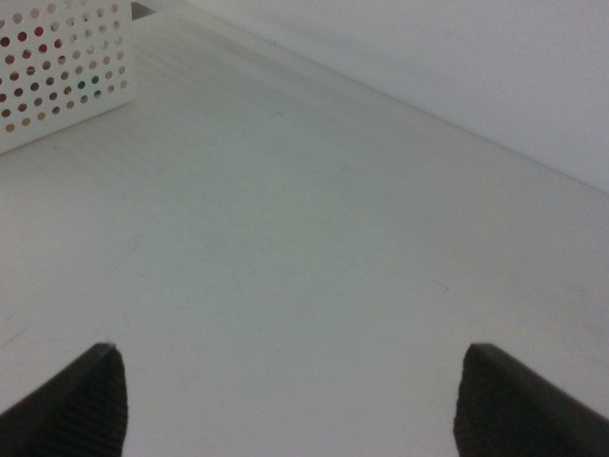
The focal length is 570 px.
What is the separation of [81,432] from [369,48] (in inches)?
25.35

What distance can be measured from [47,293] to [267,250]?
0.178m

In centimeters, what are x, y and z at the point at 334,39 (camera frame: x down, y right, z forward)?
(-23.1, 3.6, 70.9)

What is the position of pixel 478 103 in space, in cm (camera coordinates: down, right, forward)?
(-13.1, 18.2, 61.6)

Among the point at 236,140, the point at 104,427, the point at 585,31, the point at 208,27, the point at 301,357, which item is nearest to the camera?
the point at 104,427

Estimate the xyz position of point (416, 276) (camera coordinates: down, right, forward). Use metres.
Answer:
(0.039, 0.091, 0.473)

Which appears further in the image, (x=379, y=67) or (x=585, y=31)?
(x=379, y=67)

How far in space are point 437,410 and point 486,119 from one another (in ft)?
1.137

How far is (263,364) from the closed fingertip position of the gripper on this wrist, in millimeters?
293

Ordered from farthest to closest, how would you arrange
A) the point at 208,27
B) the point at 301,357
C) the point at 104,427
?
the point at 208,27
the point at 301,357
the point at 104,427

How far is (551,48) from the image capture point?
1.784 ft

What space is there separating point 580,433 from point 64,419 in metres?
0.075

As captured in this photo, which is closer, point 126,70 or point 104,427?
point 104,427

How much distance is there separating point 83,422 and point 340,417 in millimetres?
307

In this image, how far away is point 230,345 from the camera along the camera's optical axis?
1.357 feet

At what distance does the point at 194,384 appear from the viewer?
15.27 inches

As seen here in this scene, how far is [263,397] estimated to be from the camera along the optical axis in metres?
0.385

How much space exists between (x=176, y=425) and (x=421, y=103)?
0.456 m

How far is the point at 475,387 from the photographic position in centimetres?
11.2

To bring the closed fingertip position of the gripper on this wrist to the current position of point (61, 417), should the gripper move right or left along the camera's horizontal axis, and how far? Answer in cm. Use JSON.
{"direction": "left", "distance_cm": 3.5}

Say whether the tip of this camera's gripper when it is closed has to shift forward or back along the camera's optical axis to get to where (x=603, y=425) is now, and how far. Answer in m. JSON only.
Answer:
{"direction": "back", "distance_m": 0.032}

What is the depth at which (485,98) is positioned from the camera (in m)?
0.609

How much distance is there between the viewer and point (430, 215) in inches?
20.82

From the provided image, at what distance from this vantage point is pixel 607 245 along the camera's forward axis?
51.3 centimetres

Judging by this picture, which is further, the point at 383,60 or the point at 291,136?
the point at 383,60

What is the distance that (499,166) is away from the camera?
1.933 feet

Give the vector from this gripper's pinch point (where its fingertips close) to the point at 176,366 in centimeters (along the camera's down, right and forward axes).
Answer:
(6.5, -8.8, 27.9)
